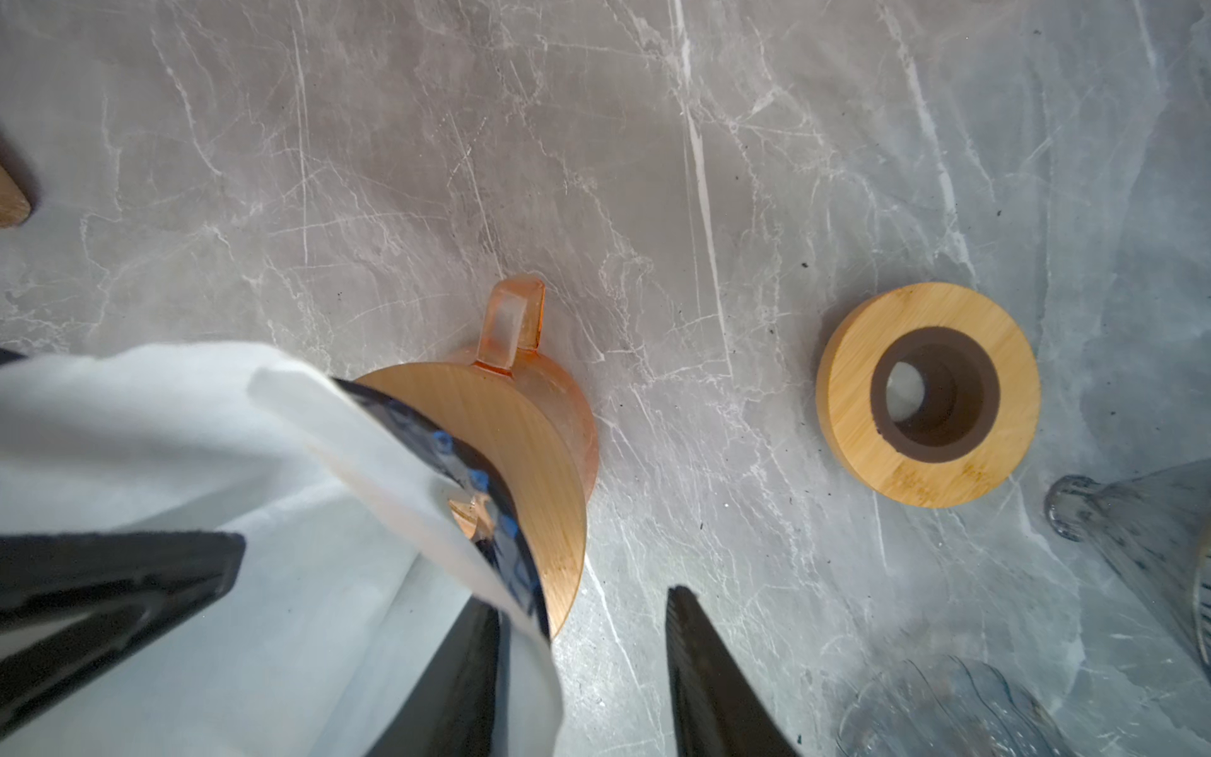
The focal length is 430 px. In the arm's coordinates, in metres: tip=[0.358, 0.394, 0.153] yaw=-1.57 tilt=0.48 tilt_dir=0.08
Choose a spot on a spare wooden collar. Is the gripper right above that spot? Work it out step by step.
Spare wooden collar: pixel (928, 393)
Going straight down, the gripper lands at: (591, 543)
Offset right in the picture ≈ 0.175 m
Offset up in the picture ≈ 0.037 m
Picture right, in the arm's axes = (cos(yaw), sin(yaw)) = (cos(-1.57), sin(-1.57)) = (0.001, -1.000)
Picture up, in the arm's axes = (-sin(yaw), cos(yaw)) = (1.000, 0.001)
Move = offset right · picture right + offset up · picture up = 0.175 · (0.001, -1.000) + 0.037 · (1.000, 0.001) = (0.037, -0.175) m
Target = tip + move = (0.358, 0.394) + (0.037, -0.175) = (0.395, 0.219) m
Length of the move = √(0.037² + (-0.175)²) = 0.179 m
Lined up (within 0.02 m)? 0.179 ≥ 0.02, so no
